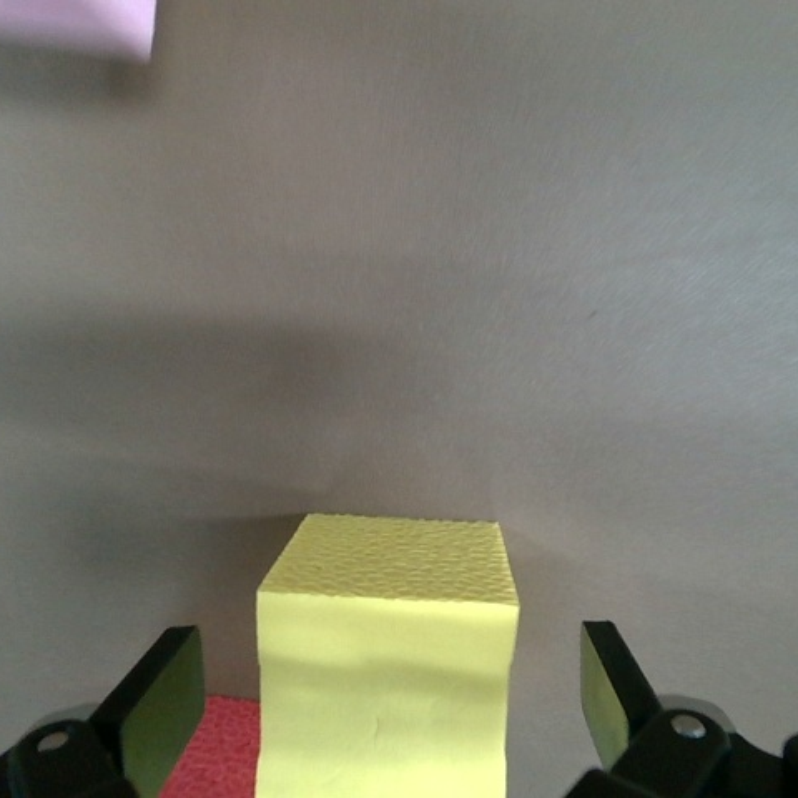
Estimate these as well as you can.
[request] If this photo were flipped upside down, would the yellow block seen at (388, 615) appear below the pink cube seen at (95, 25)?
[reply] no
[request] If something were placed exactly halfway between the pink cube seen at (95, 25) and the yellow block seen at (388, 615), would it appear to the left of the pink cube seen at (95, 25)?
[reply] no
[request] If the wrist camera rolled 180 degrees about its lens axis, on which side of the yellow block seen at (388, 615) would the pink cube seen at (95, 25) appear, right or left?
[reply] right
